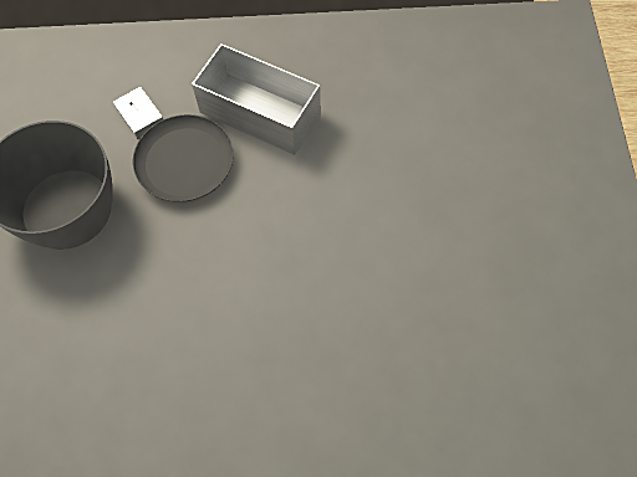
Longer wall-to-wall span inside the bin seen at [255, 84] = 0.162 meters
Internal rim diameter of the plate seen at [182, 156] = 0.144 meters
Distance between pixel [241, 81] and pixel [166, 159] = 0.177 meters
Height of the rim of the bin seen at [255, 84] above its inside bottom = 0.070 meters
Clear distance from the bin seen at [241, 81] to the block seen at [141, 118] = 0.055 meters
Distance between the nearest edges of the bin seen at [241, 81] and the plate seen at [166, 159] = 0.013 meters
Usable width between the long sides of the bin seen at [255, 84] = 0.078 meters
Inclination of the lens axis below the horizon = 65°
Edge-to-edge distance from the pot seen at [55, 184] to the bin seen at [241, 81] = 0.160 meters
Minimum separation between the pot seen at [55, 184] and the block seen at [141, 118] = 0.073 meters
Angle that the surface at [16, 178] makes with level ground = 75°
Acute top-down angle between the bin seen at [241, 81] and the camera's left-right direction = 28°
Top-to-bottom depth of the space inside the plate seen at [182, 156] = 0.014 meters
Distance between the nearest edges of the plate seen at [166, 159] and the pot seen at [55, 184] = 0.036 meters
